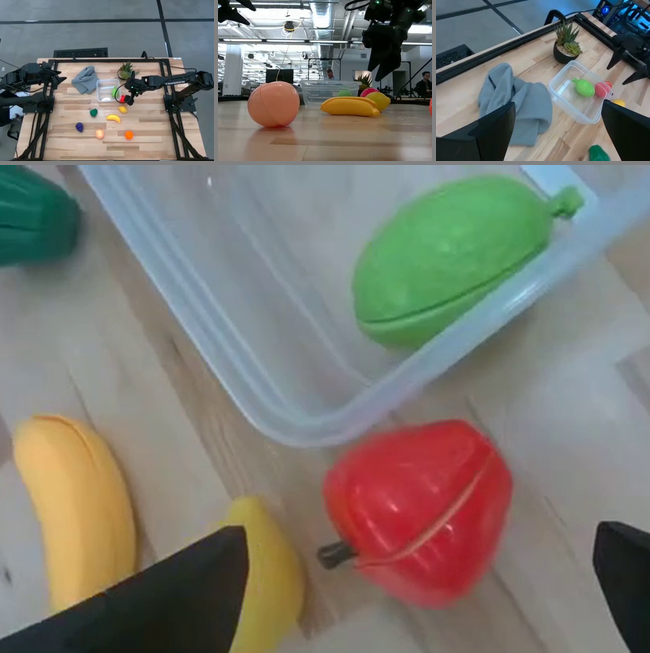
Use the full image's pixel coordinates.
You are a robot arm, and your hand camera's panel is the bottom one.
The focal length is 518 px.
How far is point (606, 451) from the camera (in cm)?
18.6
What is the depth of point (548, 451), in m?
0.191
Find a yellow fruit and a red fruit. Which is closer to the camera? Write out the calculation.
Yellow fruit: at (266, 582), depth ≈ 17.9 cm
Red fruit: at (418, 509), depth ≈ 15.4 cm
Compare the depths: 15.4 < 17.9
Answer: red fruit
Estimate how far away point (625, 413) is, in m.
0.185
